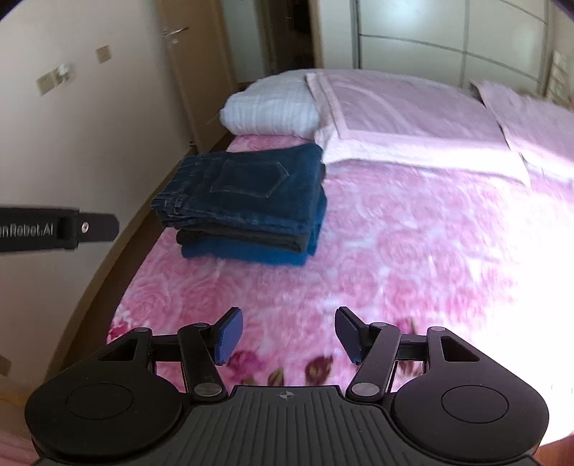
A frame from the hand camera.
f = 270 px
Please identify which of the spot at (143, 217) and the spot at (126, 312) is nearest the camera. The spot at (126, 312).
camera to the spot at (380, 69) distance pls 1.68 m.
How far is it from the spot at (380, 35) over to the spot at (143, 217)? 2.18 m.
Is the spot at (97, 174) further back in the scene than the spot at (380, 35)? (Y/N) N.
